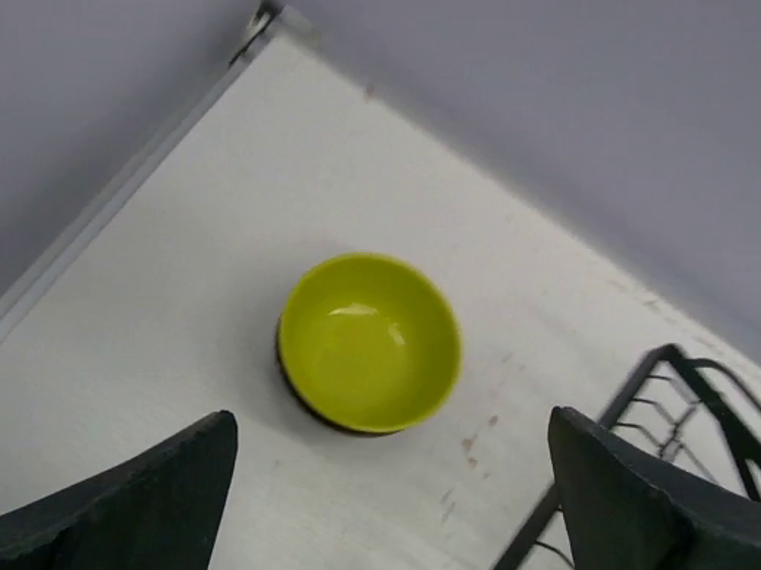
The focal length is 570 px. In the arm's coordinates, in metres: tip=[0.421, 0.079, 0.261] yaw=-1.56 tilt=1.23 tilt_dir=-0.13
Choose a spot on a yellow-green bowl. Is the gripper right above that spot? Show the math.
Yellow-green bowl: at (368, 342)
Going straight down, the gripper lands at: (263, 488)
Error right in the picture ≈ 0.057 m
Error up in the picture ≈ 0.097 m
Picture right, in the arm's axes = (cos(yaw), sin(yaw)) = (cos(-1.56), sin(-1.56)) = (0.011, -1.000)
Picture up, in the arm's axes = (-sin(yaw), cos(yaw)) = (1.000, 0.011)
Move = error right × picture right + error up × picture up = 0.057 × (0.011, -1.000) + 0.097 × (1.000, 0.011) = (0.098, -0.056) m
Target = tip + move = (0.421, 0.079) + (0.098, -0.056) = (0.519, 0.023) m
Distance to move = √(0.098² + (-0.056)²) = 0.113 m
Lined up (within 0.02 m)? 0.113 ≥ 0.02, so no
